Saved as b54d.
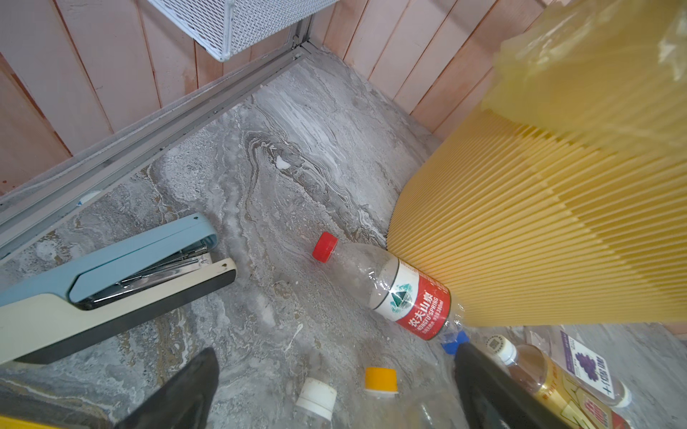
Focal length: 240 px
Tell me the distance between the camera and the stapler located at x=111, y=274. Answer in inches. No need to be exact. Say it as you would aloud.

Seven inches.

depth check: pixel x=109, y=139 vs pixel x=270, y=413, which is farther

Pixel x=109, y=139.

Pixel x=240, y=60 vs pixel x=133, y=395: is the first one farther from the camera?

Yep.

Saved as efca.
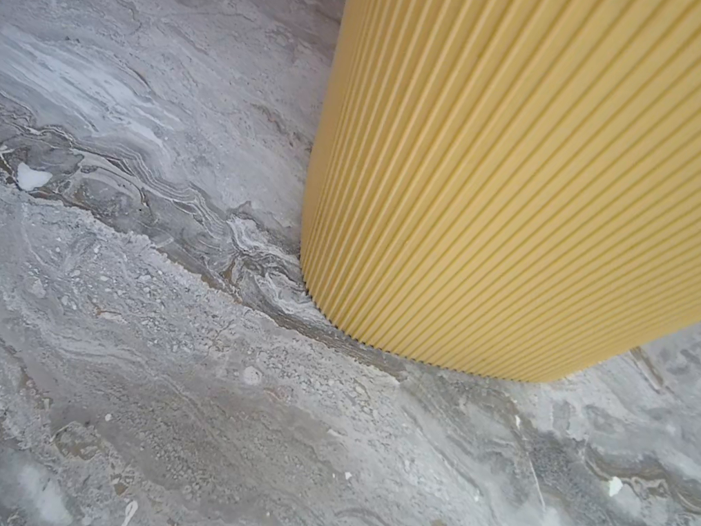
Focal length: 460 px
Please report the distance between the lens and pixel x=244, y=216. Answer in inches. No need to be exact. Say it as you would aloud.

Twelve inches.

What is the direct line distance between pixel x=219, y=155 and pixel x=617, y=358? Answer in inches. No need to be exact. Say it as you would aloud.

Twelve inches.

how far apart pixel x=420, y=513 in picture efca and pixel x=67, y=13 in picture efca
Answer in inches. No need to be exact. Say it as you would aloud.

Sixteen inches.

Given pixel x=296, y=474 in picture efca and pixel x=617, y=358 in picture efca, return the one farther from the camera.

Pixel x=617, y=358 in picture efca.

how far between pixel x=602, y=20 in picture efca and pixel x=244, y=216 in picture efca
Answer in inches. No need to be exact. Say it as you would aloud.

Nine inches.

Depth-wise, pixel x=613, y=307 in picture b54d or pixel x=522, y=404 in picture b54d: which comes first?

Pixel x=522, y=404 in picture b54d.

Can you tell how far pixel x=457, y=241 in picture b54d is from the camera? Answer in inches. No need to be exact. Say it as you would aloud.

Nine inches.

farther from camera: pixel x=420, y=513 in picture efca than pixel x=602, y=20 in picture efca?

Yep.

